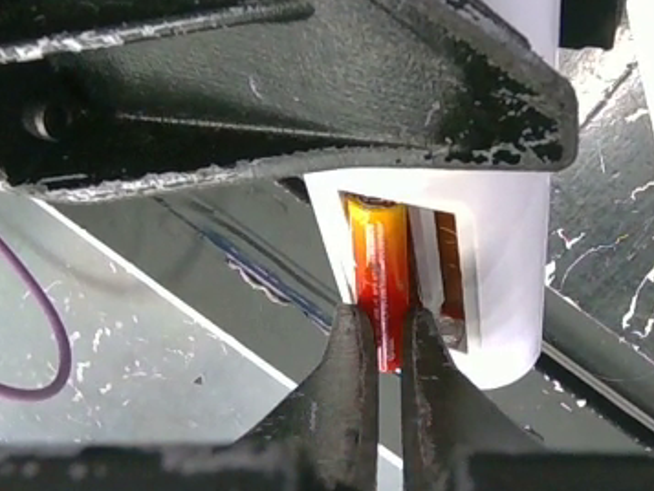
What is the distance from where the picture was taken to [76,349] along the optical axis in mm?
530

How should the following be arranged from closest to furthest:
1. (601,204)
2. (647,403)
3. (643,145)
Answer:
(643,145)
(601,204)
(647,403)

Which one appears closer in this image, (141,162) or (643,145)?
(141,162)

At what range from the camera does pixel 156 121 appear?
0.11 metres

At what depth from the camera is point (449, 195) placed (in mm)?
110

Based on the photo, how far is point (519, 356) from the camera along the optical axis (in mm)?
144

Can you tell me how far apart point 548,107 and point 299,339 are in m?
0.34

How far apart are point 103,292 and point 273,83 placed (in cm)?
41.0

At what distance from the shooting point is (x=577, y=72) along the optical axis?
10.43 inches

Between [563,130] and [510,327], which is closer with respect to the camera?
[563,130]

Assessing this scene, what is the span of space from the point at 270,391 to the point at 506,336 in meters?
0.33

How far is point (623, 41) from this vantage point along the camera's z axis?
251 mm

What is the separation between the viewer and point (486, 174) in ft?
0.35

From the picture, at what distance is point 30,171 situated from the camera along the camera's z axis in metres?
0.11

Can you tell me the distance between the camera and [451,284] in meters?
0.13

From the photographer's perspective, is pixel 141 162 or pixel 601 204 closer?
pixel 141 162

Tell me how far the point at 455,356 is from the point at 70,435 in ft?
1.76

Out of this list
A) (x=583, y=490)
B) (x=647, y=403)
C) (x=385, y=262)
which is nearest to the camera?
(x=583, y=490)

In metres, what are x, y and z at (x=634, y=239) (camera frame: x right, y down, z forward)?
(0.130, -0.003, 0.291)

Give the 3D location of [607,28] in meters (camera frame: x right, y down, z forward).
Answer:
(0.040, -0.031, 0.098)

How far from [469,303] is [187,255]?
30.6cm

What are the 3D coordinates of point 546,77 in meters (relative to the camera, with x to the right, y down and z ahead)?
(0.025, -0.019, 0.078)

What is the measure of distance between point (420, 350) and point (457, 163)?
0.04m
